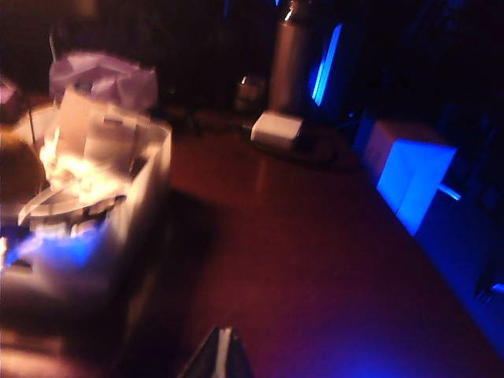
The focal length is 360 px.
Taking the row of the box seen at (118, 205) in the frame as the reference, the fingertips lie below it.
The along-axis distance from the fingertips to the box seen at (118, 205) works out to 0.183 m.
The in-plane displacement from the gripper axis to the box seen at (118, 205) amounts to 0.106 m to the left and 0.072 m down.
